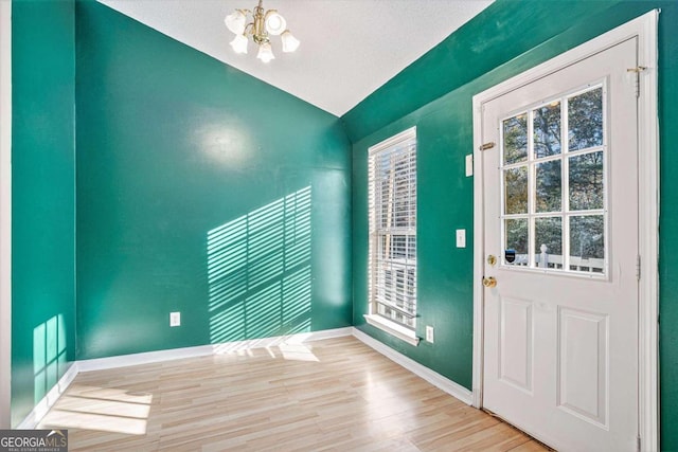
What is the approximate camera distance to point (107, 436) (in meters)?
1.83

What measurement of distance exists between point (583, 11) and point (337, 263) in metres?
2.83

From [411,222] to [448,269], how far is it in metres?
0.64

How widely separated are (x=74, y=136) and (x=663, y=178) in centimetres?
382

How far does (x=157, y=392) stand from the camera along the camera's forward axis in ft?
7.67

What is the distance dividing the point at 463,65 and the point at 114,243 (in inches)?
123

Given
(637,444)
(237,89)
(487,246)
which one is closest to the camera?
(637,444)

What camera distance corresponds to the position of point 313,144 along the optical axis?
3510mm

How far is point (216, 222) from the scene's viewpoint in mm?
3094

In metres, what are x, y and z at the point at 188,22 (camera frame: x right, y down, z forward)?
(-1.28, -1.72, 2.69)

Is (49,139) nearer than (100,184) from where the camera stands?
Yes

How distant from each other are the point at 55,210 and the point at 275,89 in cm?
217

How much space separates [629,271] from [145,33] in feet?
12.7

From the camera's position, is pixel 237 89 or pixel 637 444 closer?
pixel 637 444

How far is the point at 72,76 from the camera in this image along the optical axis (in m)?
2.61

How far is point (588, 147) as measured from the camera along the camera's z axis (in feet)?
5.08

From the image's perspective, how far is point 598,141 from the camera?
151 cm

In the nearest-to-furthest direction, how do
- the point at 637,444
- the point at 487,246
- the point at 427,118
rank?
the point at 637,444, the point at 487,246, the point at 427,118

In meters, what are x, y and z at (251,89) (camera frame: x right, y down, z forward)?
(-0.89, -1.39, 3.24)

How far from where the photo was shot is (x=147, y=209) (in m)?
2.88

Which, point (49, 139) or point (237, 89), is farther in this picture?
point (237, 89)

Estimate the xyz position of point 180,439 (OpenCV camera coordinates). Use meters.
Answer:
(-0.90, 1.21, 1.80)

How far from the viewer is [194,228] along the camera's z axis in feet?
9.91
